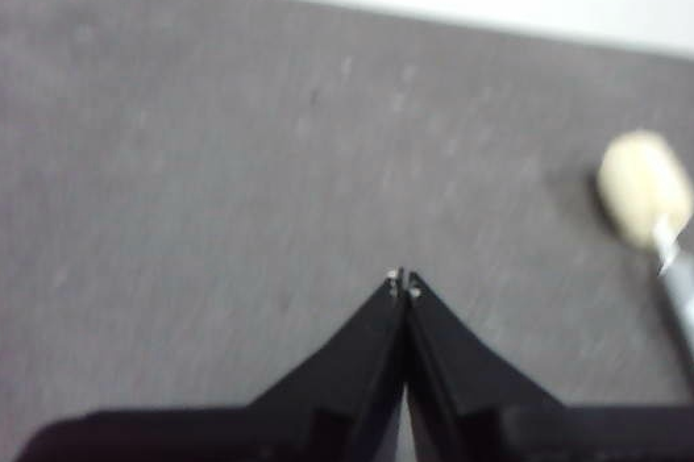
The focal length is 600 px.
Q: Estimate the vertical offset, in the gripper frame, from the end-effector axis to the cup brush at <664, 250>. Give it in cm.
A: Down by 11.4 centimetres.
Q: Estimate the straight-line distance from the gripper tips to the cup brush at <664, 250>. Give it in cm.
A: 31.1 centimetres.
